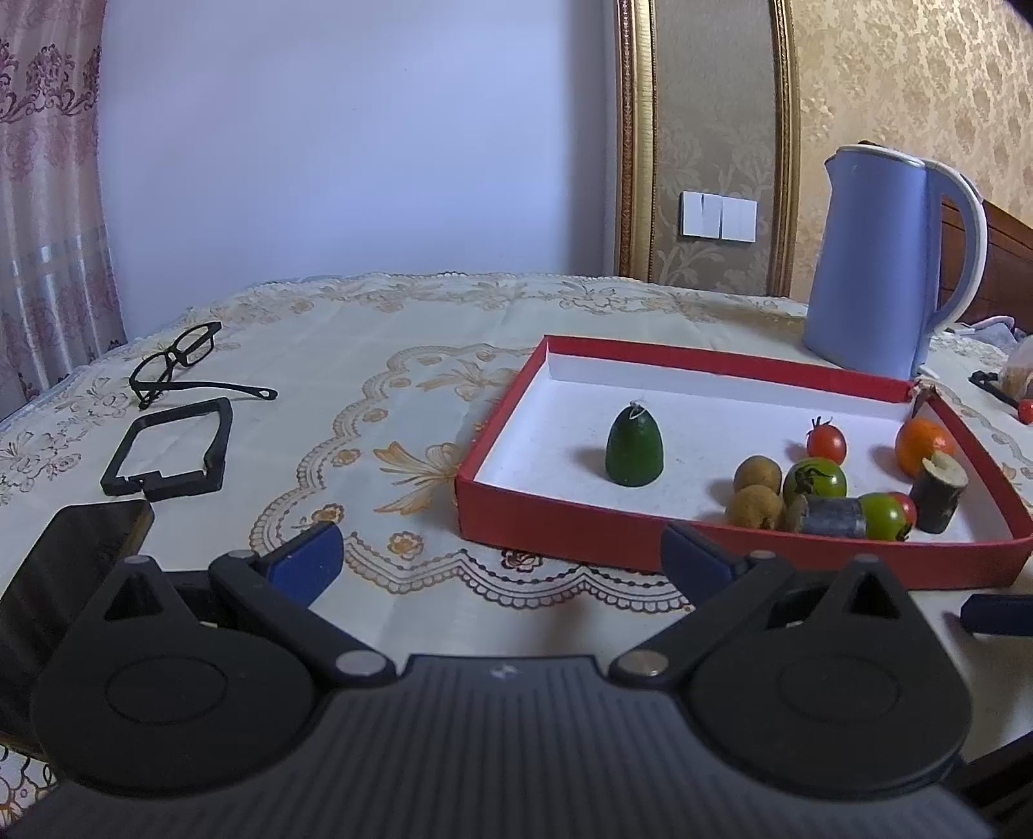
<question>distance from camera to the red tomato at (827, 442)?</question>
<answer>I'd estimate 23.6 cm.</answer>
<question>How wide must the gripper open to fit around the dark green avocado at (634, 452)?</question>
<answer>roughly 2.9 cm</answer>
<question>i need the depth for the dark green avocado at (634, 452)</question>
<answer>It's 23.3 cm away.</answer>
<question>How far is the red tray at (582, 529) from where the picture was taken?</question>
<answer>Roughly 18.4 cm.</answer>
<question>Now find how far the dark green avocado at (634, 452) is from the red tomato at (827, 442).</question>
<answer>Looks like 12.5 cm.</answer>
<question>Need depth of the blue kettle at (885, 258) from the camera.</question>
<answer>Maybe 33.2 cm.</answer>
